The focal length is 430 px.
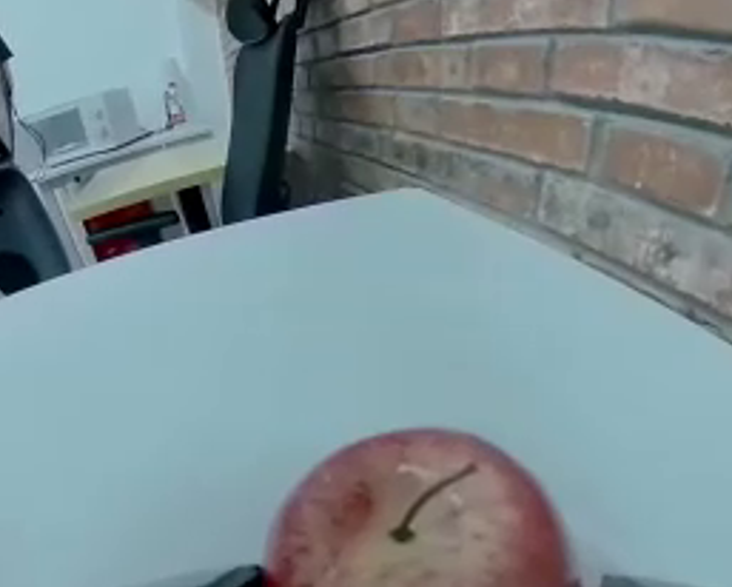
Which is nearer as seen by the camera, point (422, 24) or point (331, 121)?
point (422, 24)

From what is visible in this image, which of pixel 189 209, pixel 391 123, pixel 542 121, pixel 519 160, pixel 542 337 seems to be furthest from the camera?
pixel 189 209

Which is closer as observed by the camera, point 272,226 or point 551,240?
point 551,240

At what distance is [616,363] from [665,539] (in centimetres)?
12.5

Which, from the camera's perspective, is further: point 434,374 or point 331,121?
point 331,121

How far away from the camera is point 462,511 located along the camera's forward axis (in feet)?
0.231

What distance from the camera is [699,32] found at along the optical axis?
0.213 m

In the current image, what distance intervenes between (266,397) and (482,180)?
0.352 meters

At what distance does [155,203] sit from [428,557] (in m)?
1.279

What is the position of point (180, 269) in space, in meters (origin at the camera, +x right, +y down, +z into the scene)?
(-0.190, -0.028, 0.438)

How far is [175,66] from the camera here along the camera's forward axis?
208.7 centimetres

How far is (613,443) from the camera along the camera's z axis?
0.184 metres

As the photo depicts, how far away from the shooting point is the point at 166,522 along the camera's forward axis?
0.179 metres

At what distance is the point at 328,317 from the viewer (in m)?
0.321

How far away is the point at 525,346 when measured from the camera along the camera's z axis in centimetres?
26.4

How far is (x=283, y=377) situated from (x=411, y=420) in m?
0.089

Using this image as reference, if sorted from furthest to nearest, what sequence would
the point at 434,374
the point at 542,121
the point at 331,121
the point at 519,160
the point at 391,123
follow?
1. the point at 331,121
2. the point at 391,123
3. the point at 519,160
4. the point at 542,121
5. the point at 434,374

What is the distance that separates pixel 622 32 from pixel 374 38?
0.441m

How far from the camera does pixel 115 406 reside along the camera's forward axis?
0.845ft

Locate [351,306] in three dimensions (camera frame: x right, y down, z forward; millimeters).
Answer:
(-11, 10, 332)

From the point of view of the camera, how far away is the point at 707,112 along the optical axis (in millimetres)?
223

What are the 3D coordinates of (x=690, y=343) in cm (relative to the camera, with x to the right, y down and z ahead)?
(22.2, 2.7, 24.3)

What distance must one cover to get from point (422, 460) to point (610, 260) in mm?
320
